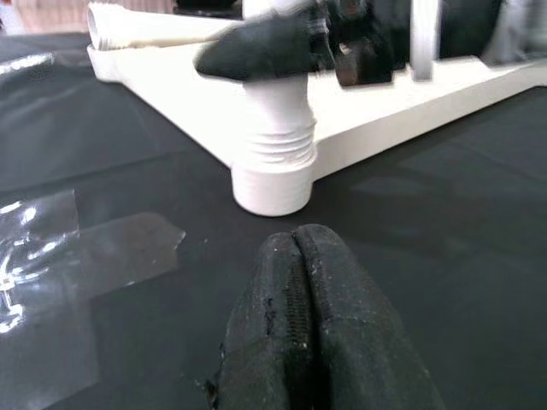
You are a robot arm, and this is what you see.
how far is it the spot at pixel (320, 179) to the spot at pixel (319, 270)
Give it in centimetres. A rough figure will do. 17
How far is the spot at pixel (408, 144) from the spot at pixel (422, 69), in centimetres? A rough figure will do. 15
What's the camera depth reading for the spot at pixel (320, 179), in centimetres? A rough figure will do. 24
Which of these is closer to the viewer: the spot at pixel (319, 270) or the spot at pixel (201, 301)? spot at pixel (319, 270)
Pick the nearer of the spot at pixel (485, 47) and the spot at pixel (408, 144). spot at pixel (485, 47)
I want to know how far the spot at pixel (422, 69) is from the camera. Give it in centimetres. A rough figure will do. 15
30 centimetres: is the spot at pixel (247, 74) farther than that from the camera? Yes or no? No.
